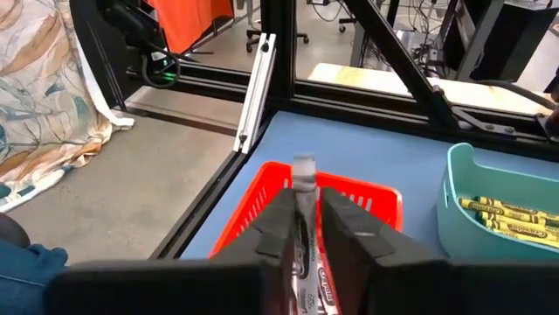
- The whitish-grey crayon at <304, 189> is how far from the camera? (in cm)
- I'd say 10.1 cm.
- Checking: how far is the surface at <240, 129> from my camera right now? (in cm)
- Estimated at 34.6 cm.
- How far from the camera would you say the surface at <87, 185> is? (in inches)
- Estimated at 55.4 in.
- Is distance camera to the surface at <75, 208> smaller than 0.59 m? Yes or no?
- no
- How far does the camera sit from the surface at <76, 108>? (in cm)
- Roughly 153.8 cm.
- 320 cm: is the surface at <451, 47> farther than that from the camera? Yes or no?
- no
